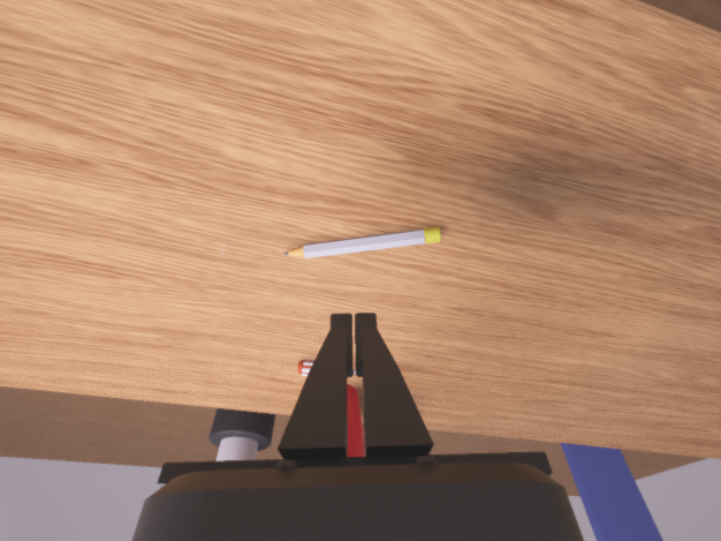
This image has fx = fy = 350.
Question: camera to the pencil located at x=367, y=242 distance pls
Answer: 0.243 m.

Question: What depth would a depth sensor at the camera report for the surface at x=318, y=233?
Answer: 0.248 m.

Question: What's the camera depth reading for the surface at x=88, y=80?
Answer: 0.175 m.

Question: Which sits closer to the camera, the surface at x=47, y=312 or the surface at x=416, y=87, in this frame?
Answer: The surface at x=416, y=87.

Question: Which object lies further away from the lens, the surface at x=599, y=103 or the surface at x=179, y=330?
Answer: The surface at x=179, y=330.

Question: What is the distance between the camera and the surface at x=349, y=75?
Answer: 0.174 m.

